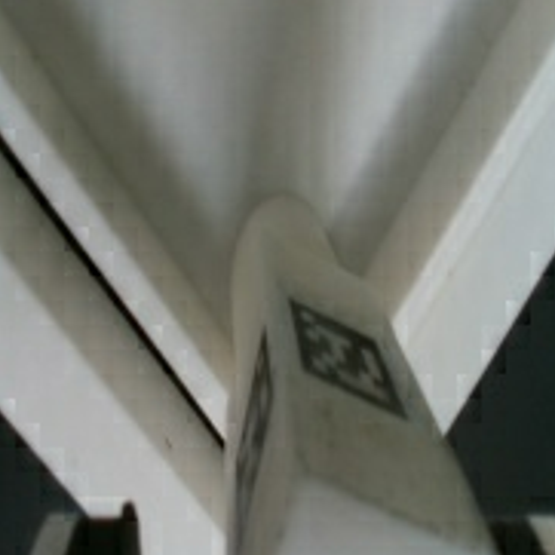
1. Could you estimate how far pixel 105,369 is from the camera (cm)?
12.9 cm.
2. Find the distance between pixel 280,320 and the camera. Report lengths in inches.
3.4 in.
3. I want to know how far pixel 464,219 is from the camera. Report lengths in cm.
13.1 cm.
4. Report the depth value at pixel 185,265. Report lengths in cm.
14.2 cm.
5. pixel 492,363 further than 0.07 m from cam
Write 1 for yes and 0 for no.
1
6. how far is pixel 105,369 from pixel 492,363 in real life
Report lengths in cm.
13.0 cm.
